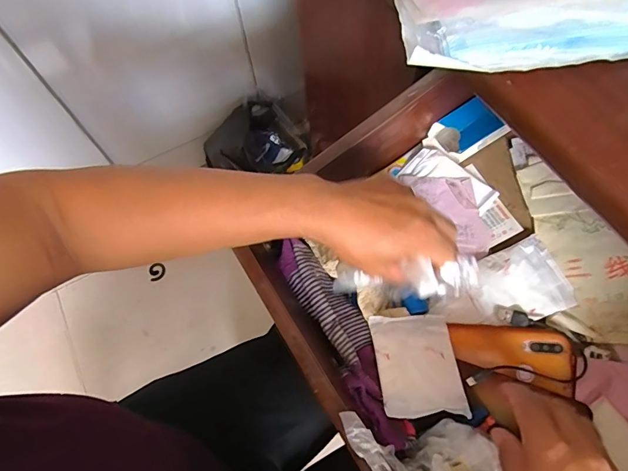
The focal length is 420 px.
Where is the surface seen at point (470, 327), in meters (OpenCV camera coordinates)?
(0.148, 0.087, 0.395)

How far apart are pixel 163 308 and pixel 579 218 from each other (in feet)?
2.786

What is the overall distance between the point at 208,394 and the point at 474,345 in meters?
0.287

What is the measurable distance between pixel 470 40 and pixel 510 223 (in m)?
0.199

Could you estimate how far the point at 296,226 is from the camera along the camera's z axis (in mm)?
297

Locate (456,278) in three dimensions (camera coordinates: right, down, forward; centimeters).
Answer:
(11.2, 3.4, 32.9)

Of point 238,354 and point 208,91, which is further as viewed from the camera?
point 208,91

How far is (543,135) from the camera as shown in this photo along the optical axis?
286mm

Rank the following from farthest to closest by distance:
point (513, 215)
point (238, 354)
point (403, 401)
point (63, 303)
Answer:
point (63, 303) → point (238, 354) → point (513, 215) → point (403, 401)

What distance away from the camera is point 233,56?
864 mm

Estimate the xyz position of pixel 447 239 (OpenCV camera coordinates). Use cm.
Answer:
(10.5, 0.3, 32.6)

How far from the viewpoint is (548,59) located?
0.944 feet

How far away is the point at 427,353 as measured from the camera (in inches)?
14.71

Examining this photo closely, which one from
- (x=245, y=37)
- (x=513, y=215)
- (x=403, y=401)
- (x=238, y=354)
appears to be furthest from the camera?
(x=245, y=37)

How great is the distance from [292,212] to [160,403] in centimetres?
30.4

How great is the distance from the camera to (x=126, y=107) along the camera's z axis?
905 mm

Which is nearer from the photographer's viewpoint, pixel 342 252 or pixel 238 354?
pixel 342 252

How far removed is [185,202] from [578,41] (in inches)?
11.53

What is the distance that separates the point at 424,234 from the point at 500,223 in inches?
6.14

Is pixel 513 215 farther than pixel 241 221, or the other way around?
pixel 513 215

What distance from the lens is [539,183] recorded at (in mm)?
421

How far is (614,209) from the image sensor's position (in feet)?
0.856

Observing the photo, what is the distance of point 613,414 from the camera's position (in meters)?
0.354
